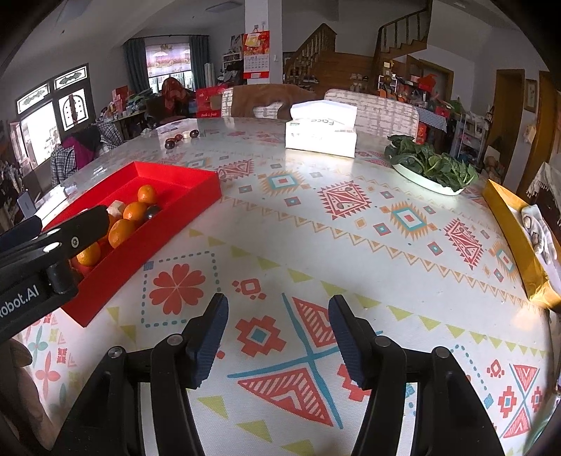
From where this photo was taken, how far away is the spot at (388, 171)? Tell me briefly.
The distance from the camera to the spot at (388, 171) is 342 millimetres.
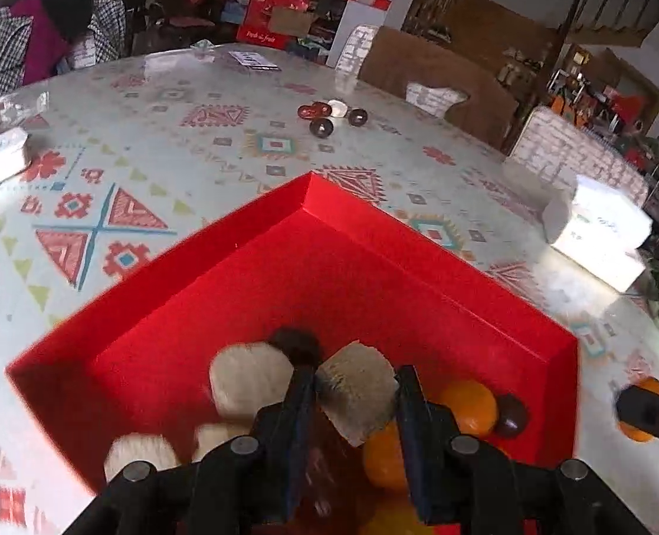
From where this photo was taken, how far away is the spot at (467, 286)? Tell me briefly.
The distance from the camera to the spot at (467, 286) is 236 millimetres.
